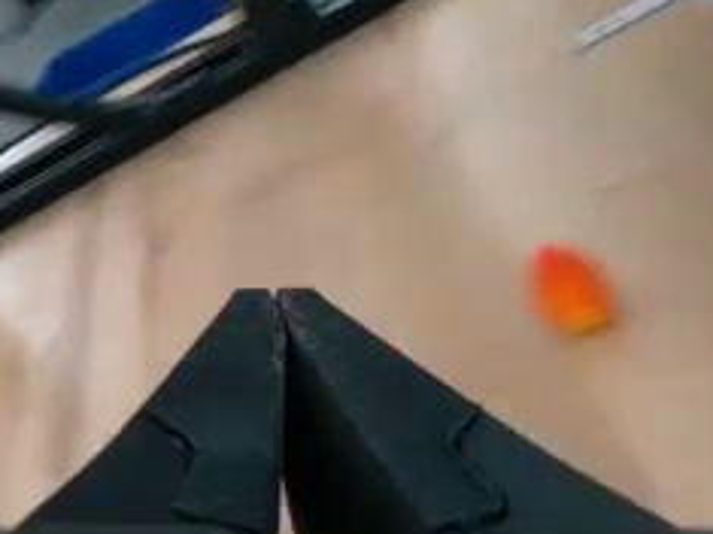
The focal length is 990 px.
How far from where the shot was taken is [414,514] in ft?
0.210

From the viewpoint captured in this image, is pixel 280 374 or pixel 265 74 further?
pixel 265 74

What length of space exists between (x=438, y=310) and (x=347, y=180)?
0.471 ft

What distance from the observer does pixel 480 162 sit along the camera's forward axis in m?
0.525

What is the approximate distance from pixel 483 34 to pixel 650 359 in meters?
0.305

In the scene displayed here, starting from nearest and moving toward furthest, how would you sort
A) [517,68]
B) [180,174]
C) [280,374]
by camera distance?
[280,374], [517,68], [180,174]

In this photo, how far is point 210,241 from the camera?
598 millimetres

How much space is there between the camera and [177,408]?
0.075 metres

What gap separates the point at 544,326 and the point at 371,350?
0.335 metres

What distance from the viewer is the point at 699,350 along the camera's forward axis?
0.376 meters

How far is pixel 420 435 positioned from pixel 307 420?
0.61 inches

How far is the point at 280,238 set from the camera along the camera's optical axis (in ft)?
1.847

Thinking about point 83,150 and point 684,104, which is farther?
point 83,150

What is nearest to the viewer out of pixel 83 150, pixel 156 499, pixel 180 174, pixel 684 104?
pixel 156 499

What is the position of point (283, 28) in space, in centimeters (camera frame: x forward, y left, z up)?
(72.7, 5.5, 17.8)

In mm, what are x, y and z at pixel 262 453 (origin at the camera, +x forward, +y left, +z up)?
(69, 7, -13)

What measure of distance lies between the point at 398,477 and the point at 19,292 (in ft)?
2.135

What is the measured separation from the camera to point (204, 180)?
0.664 meters

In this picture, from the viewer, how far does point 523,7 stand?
2.069ft

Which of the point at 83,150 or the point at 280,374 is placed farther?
the point at 83,150

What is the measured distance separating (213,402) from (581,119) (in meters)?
0.461

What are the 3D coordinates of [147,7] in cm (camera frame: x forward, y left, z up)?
(259.4, 57.3, 71.0)

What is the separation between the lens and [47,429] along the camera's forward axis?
0.528 meters
